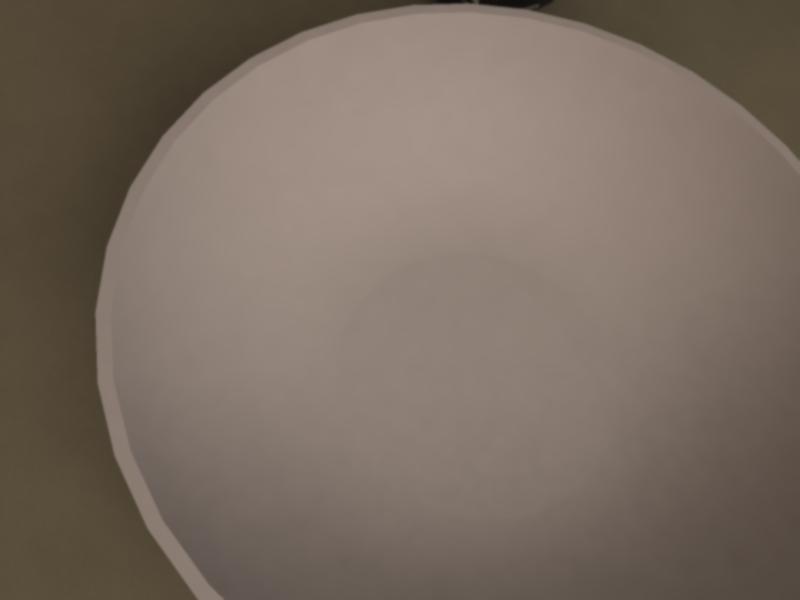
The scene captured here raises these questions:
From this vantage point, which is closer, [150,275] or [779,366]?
[150,275]

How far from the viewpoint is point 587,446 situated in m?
0.233

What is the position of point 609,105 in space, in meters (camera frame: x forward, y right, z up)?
(0.251, 0.057, 0.053)

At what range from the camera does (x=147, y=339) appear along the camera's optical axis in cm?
19.9

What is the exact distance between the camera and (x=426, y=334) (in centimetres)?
24.1

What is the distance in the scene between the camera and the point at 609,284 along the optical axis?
25.5cm

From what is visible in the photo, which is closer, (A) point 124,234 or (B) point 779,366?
(A) point 124,234

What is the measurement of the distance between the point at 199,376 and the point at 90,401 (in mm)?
34

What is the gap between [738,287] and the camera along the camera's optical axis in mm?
241

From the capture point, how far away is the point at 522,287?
0.825ft

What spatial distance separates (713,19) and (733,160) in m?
0.098

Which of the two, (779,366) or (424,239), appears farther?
(424,239)

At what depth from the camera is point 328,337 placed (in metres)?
0.236

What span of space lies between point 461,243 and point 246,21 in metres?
0.101

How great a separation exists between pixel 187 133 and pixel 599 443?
12.6 centimetres

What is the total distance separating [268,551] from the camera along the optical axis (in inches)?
7.60

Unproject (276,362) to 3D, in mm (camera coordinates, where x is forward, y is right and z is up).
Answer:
(228, -31, -15)
